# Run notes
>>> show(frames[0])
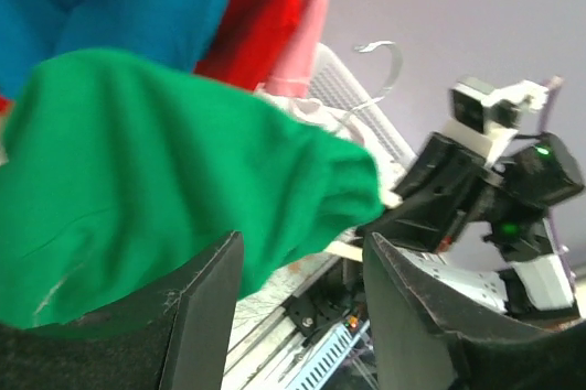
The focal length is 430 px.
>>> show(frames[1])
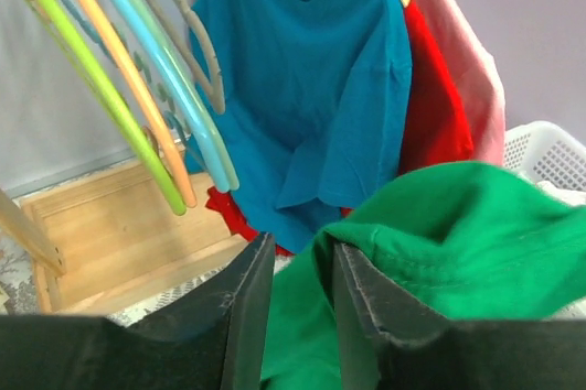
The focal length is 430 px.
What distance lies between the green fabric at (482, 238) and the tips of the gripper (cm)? I estimate 6.2 cm.
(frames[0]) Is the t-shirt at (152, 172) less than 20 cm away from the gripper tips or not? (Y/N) Y
